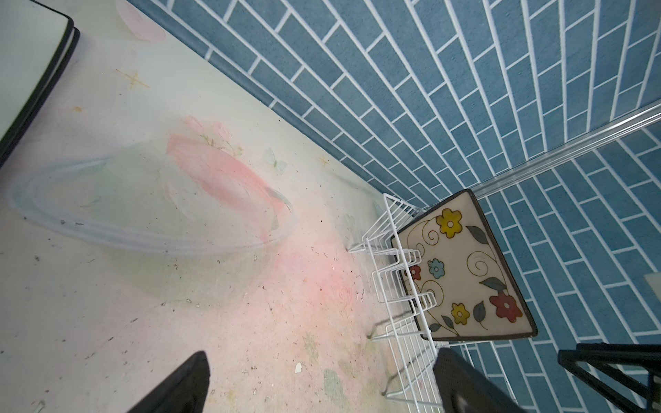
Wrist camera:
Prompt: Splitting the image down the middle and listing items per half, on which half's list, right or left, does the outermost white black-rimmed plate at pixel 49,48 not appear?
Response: right

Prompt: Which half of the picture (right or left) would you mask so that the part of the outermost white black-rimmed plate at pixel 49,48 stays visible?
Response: right

